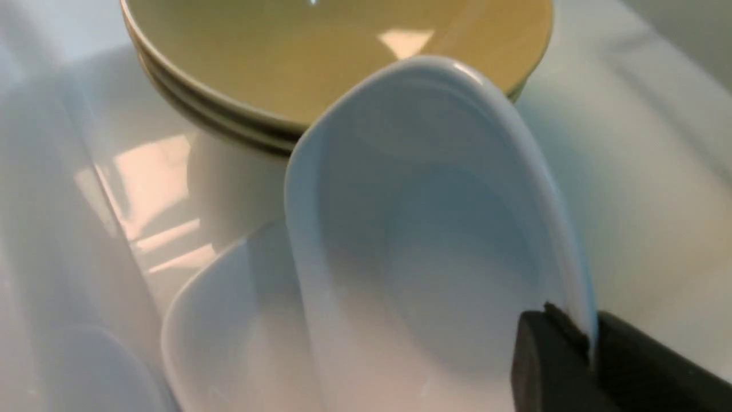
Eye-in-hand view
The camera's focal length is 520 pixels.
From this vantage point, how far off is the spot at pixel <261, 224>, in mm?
288 millimeters
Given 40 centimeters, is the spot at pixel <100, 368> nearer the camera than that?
yes
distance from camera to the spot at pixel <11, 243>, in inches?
10.7 inches
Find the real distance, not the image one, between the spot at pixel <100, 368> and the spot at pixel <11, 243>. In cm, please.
8.9 centimeters
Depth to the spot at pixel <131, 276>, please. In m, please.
0.266 meters
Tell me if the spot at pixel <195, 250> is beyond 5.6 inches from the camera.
yes
